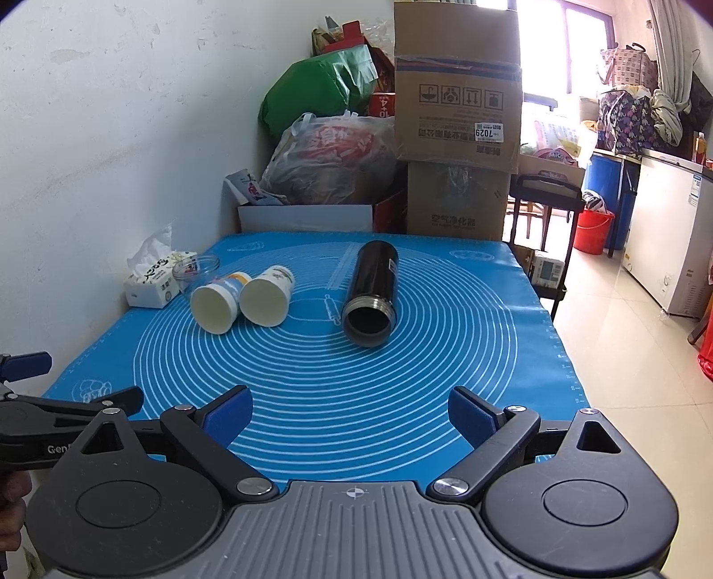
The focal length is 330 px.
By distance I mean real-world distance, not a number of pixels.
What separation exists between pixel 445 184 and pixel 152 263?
62.2 cm

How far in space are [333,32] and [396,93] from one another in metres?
0.90

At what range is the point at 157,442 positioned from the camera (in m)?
0.08

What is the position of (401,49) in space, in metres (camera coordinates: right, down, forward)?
(0.086, -0.512, 0.491)

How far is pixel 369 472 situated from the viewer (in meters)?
0.24

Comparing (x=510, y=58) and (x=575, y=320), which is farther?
(x=575, y=320)

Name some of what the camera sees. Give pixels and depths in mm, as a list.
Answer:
- black flask (372, 290): 380 mm
- tiled floor (624, 334): 1101 mm

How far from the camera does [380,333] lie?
0.37m

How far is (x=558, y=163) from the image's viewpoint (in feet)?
2.08

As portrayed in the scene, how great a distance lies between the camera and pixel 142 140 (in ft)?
1.50

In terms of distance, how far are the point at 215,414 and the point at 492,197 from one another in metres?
0.74

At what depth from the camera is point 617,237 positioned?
1.77 m

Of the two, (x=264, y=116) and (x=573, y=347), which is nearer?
(x=264, y=116)

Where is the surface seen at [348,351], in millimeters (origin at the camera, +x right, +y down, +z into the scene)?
(-9, 43, 381)

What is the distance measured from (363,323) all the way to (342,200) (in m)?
0.46

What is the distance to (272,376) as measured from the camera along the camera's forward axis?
347mm

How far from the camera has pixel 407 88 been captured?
53.5 centimetres

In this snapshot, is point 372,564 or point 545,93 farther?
point 545,93
